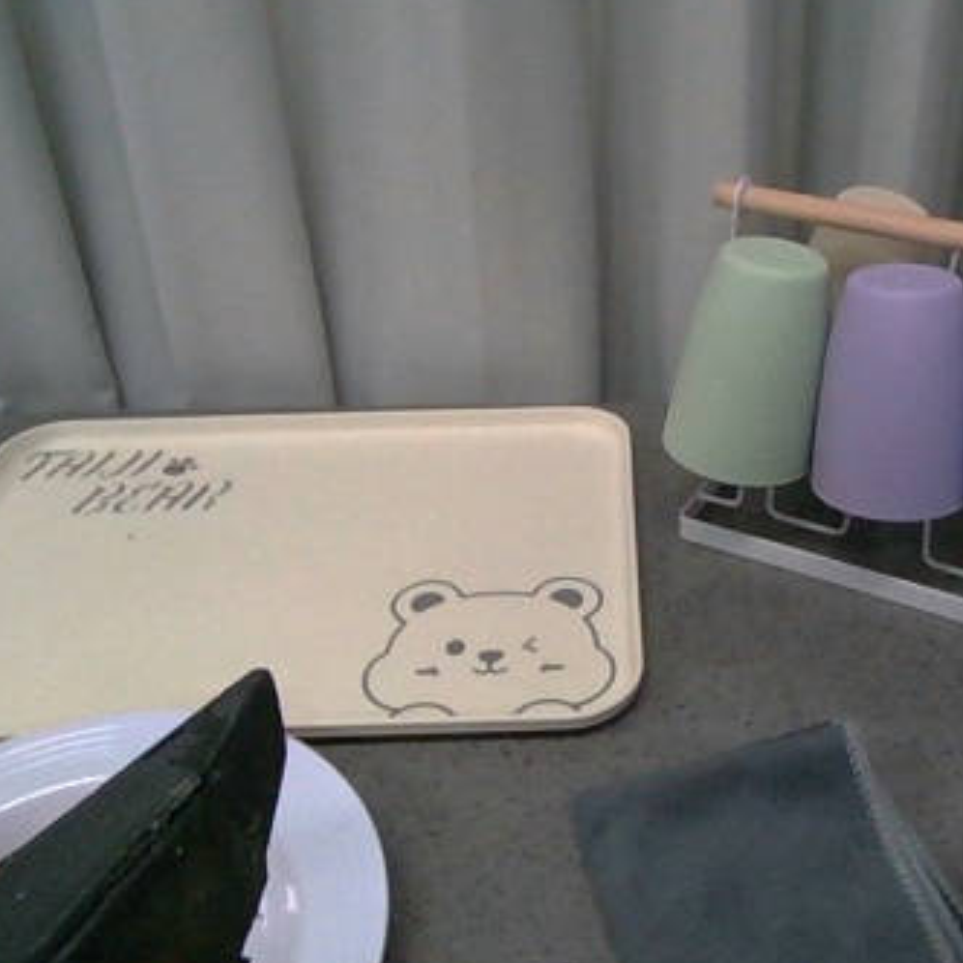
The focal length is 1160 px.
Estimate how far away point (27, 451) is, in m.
0.706
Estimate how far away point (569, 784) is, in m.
0.483
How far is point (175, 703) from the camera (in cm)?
52.4
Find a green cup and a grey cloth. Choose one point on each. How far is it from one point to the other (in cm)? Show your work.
Green cup: at (744, 398), depth ≈ 56.7 cm
Grey cloth: at (784, 918), depth ≈ 41.4 cm
Difference in the image plane ≈ 19.2 cm
Depth difference = 56.7 - 41.4 = 15.3 cm
Distance = √(difference in the image plane² + depth difference²) = √(19.2² + 15.3²) = 24.6 cm
